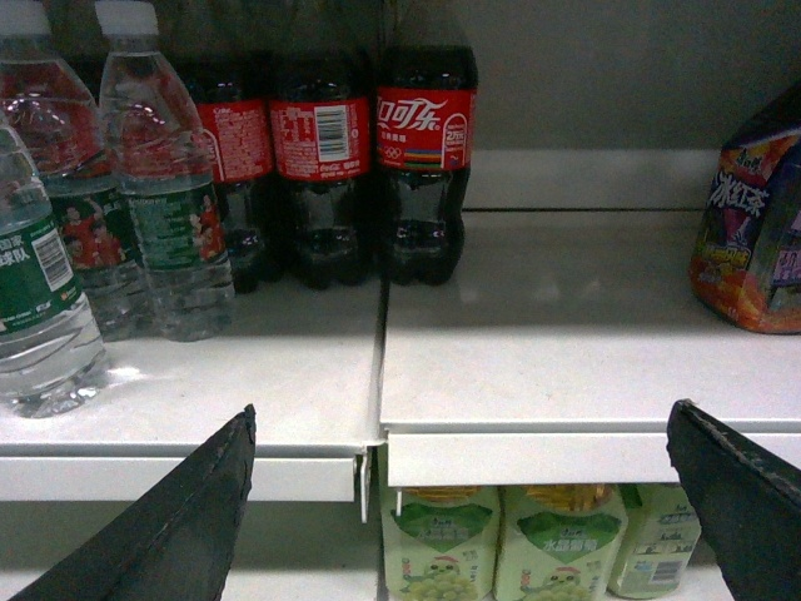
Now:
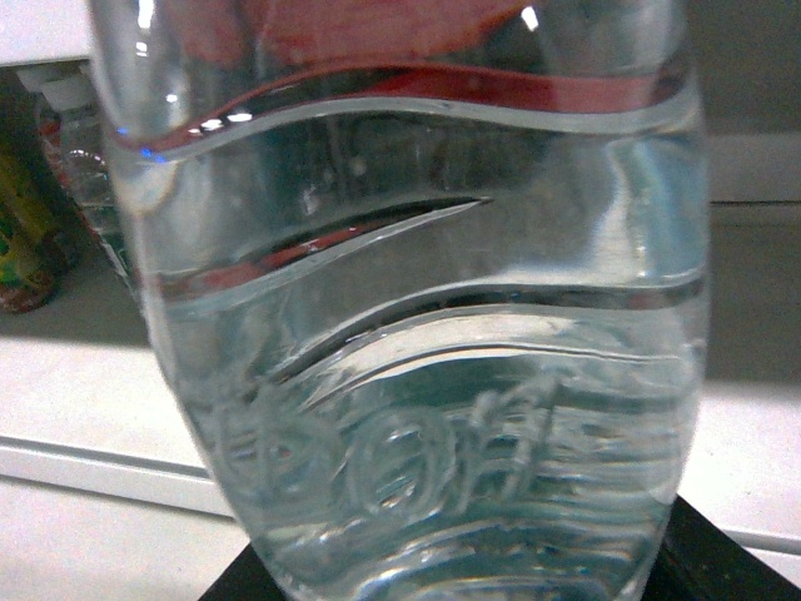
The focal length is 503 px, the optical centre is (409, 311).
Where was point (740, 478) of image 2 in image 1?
[539, 386]
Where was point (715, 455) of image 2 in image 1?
[520, 371]
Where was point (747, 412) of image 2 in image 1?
[545, 341]
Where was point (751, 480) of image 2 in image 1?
[548, 386]
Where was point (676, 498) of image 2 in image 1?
on the gripper
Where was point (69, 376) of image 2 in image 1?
out of view
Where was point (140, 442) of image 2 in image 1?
out of view
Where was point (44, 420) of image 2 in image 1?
out of view
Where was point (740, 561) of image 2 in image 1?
on the gripper
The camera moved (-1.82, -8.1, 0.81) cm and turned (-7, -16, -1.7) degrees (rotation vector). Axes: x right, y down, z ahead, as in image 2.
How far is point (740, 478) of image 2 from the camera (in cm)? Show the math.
In image 1: (539, 386)
Lens distortion: small
With the camera's turn undone = (539, 386) rotated by (7, 16, 1.7) degrees = (701, 335)
Disparity in y = 335 - 478 = -143 px
Pixels from centre = 335 - 311 = 24 px
Depth = (focal length × move down - pixels from centre × move ahead) / disparity = (503 × (-8.1) - 24 × 0.81) / (-143) = (-4074.3 - 19.44) / (-143) = -4093.74 / (-143) = 28.6 cm
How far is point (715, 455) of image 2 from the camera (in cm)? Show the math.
In image 1: (520, 371)
Lens distortion: small
With the camera's turn undone = (520, 371) rotated by (7, 16, 1.7) degrees = (679, 318)
Disparity in y = 318 - 455 = -137 px
Pixels from centre = 318 - 311 = 7 px
Depth = (focal length × move down - pixels from centre × move ahead) / disparity = (503 × (-8.1) - 7 × 0.81) / (-137) = (-4074.3 - 5.67) / (-137) = -4079.97 / (-137) = 29.8 cm
